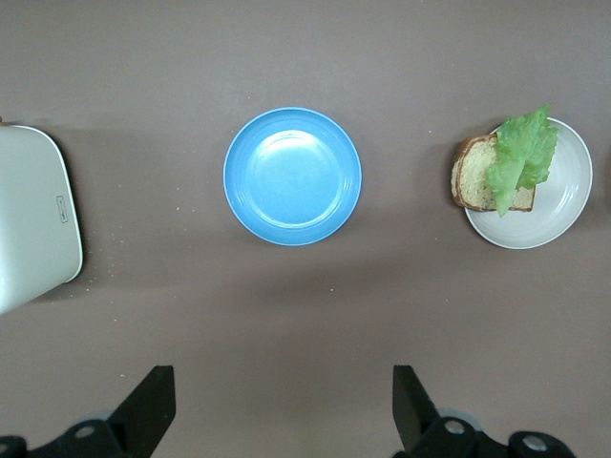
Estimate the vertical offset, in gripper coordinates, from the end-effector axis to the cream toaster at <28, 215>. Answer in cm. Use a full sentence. The gripper's vertical error to the cream toaster at <28, 215>, expressed in its own frame, is 5.9 centimetres up.
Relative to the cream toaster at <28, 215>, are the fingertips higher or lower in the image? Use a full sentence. In the image, the fingertips appear lower than the cream toaster at <28, 215>.
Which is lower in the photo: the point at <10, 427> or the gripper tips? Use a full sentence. The point at <10, 427> is lower in the photo.
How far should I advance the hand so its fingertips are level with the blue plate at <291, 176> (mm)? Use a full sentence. The remaining forward travel before the fingers are even with the blue plate at <291, 176> is 397 millimetres.
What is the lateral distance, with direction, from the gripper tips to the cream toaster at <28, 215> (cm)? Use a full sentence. The lateral offset of the cream toaster at <28, 215> from the gripper fingertips is 33.2 centimetres left.
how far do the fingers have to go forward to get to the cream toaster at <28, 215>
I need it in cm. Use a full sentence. Along the gripper's pointing direction, the cream toaster at <28, 215> lies ahead of the fingertips by 28.8 centimetres.
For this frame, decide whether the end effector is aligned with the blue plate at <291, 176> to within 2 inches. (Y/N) N
